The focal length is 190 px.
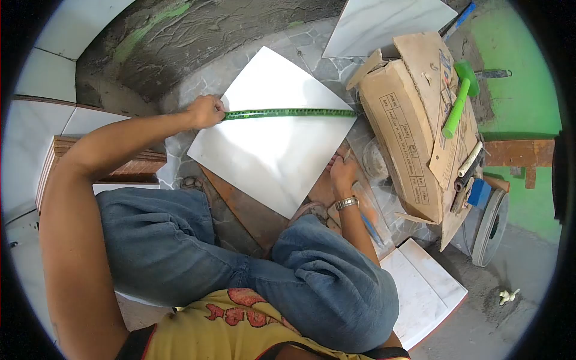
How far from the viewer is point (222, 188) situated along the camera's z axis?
1.771 feet

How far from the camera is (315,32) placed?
465mm

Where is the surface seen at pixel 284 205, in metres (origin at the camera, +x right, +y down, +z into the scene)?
(-0.004, 0.079, 0.565)

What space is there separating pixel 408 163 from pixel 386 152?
0.250 feet

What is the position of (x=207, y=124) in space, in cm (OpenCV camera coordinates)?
(-16.8, -11.8, 36.0)

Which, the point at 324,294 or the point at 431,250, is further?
the point at 431,250

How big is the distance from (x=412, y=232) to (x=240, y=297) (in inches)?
30.55

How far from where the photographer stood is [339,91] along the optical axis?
1.720 ft

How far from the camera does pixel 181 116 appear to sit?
0.984 feet

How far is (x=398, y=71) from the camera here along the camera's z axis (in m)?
0.268

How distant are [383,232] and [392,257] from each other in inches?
5.64

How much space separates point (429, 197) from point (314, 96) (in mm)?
422

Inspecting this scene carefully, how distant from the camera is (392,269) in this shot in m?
0.590

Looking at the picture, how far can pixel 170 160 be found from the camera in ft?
1.640

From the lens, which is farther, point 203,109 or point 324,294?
point 203,109

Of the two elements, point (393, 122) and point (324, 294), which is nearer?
point (324, 294)

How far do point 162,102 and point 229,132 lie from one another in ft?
0.859

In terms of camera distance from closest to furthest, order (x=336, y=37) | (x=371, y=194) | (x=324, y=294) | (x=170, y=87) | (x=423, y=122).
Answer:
(x=324, y=294) → (x=423, y=122) → (x=336, y=37) → (x=170, y=87) → (x=371, y=194)

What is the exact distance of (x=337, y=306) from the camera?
6.37 inches

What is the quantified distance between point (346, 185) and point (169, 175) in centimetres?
52.7

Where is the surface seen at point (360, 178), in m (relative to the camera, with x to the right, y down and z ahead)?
(0.249, -0.003, 0.583)

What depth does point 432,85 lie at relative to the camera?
11.08 inches

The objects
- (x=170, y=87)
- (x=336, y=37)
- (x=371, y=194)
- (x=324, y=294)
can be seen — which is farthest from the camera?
(x=371, y=194)
